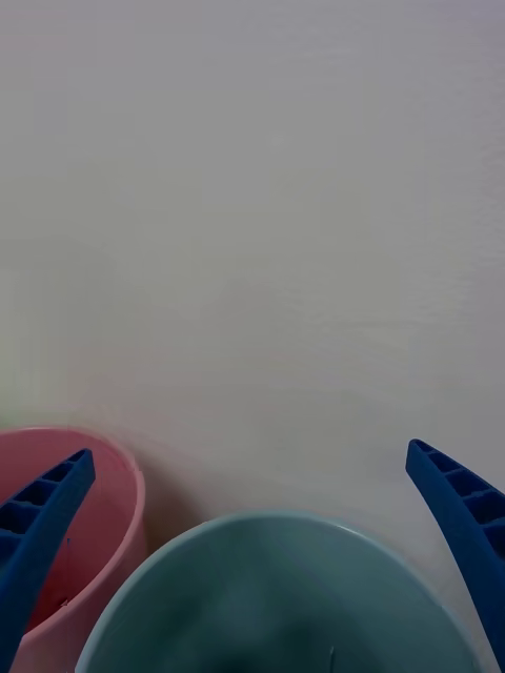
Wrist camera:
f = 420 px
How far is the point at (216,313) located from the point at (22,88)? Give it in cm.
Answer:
18.1
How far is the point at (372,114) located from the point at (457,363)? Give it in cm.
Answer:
13.3
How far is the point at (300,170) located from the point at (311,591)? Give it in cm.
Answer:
24.0
